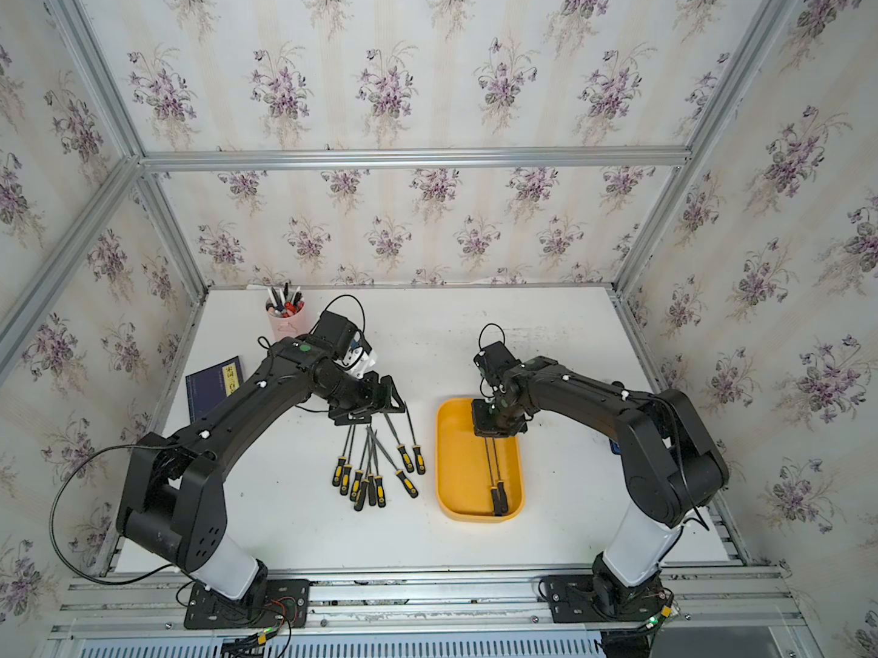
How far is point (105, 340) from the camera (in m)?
0.886
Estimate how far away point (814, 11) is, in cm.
71.6
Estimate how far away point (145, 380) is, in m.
1.015
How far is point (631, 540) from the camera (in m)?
0.590
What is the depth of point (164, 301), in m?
1.109
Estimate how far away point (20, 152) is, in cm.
67.8
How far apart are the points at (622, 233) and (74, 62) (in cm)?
123.4
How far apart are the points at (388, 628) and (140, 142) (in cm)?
105.3
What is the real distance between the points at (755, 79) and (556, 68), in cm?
36.8
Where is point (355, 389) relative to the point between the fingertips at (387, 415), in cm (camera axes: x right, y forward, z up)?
-5.1, -8.7, 6.0
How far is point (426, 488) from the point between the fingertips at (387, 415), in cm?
18.0
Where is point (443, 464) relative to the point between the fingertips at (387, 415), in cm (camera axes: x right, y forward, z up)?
11.3, 8.4, -11.5
